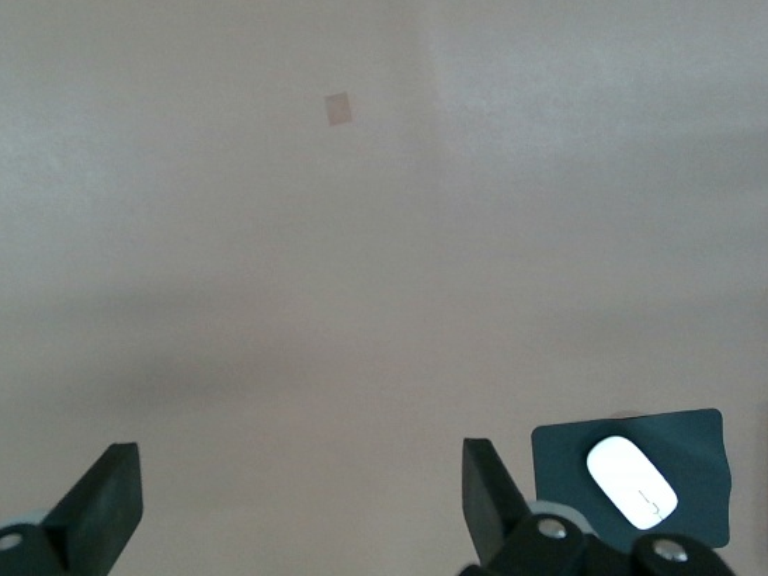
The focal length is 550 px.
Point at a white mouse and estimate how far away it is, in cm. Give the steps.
Pixel: (622, 471)
Opposite edges: (598, 442), (662, 519)
Size in pixels = √((662 − 598)² + (519 − 442)²) = 100 px
Physical size ≈ 10.7 cm
Depth = focal length × physical size ÷ size in pixels = 550 × 10.7 ÷ 100 = 58.9 cm
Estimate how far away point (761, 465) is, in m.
0.58
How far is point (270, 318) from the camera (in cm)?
57.2
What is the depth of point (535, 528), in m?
0.10
